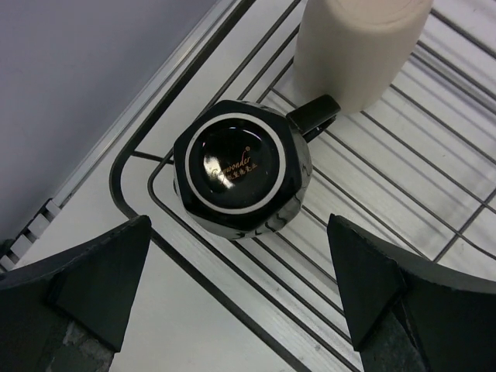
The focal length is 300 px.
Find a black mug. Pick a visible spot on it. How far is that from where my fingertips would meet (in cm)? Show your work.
Where the fingertips would meet: at (236, 238), depth ≈ 14.8 cm
Black mug: at (243, 160), depth ≈ 13.8 cm
Ahead = object depth - fingertip depth = 13.8 - 14.8 = -1.0 cm
Right of the fingertips ≈ 0.4 cm
Down from the fingertips ≈ -3.7 cm
Total distance = √(ahead² + right² + down²) = √((-1.0)² + 0.4² + (-3.7)²) = 3.9 cm
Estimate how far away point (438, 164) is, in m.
0.26
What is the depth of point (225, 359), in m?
0.27
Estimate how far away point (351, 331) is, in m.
0.12
